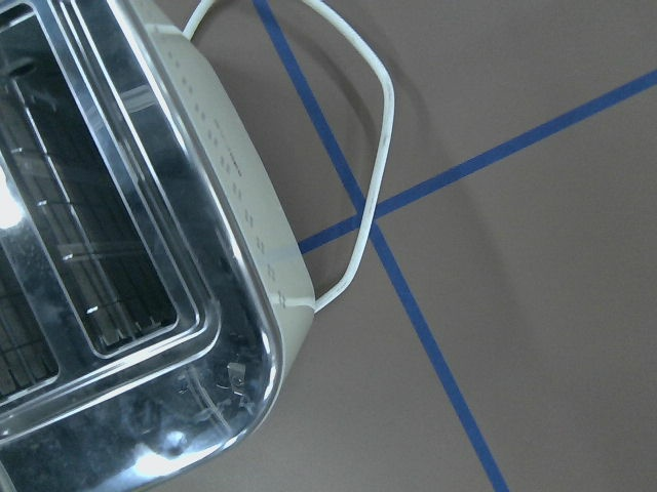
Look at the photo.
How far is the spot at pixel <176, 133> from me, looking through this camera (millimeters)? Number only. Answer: 182
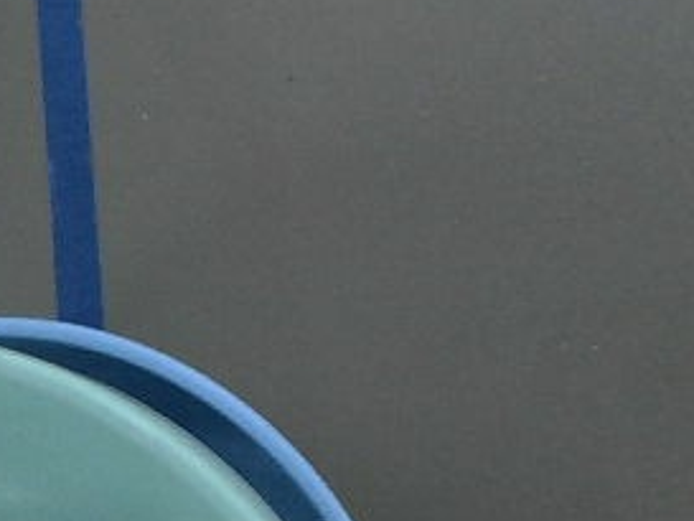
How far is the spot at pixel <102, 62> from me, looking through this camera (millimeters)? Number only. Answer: 247
